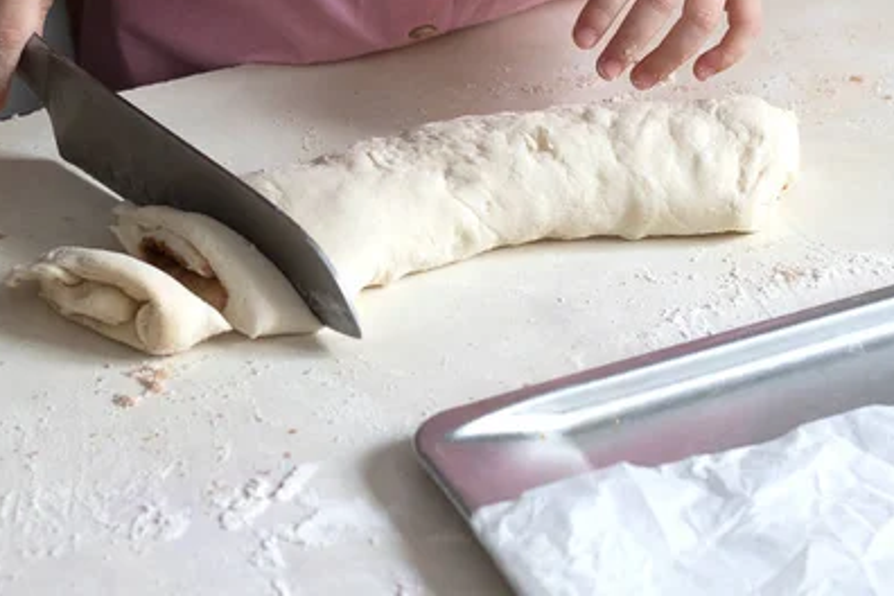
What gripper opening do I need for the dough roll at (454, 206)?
0.06 m
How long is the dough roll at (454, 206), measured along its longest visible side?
0.33 m
